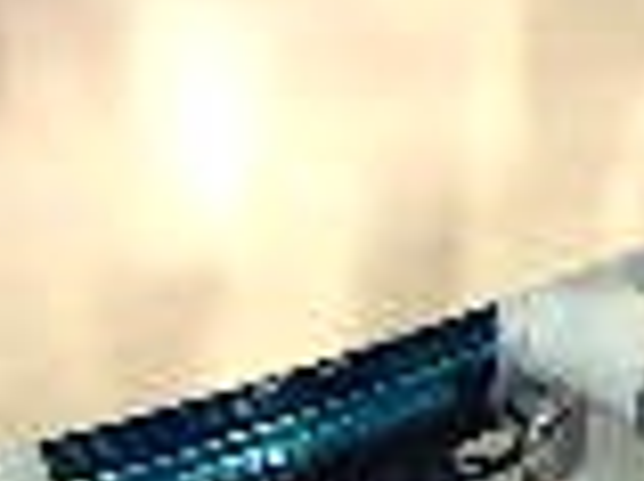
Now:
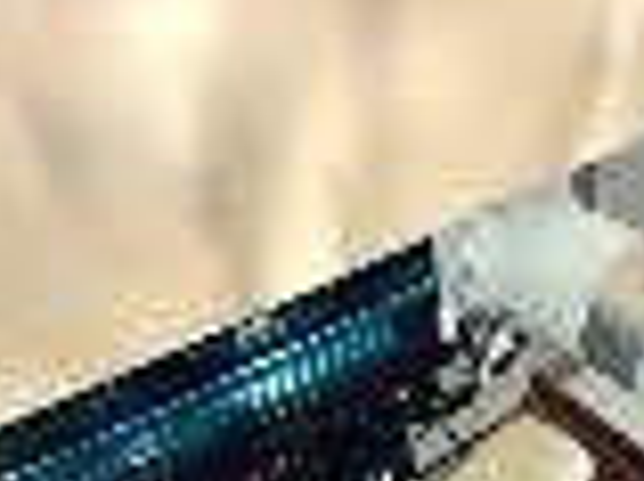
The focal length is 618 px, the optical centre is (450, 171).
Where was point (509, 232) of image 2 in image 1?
[568, 303]
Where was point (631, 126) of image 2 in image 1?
out of view
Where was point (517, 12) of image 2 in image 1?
[596, 100]
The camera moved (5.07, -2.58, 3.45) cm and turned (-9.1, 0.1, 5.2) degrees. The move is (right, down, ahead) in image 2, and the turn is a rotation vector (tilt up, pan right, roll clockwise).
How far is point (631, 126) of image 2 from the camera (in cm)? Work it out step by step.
Same point in image 1: out of view, so can't triangulate
Estimated depth ≈ 48.2 cm
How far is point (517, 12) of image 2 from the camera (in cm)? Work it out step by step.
Same point in image 1: (596, 100)
Lens distortion: small
With the camera's turn undone = (596, 100) rotated by (9.1, -0.1, -5.2) degrees = (588, -16)
Disparity in x = 588 - 517 = 71 px
Pixels from centre = 588 - 450 = 138 px
Depth = (focal length × move right - pixels from centre × move ahead) / disparity = (618 × 5.07 - 138 × 3.45) / 71 = (3133.26 - 476.1) / 71 = 2657.16 / 71 = 37.4 cm
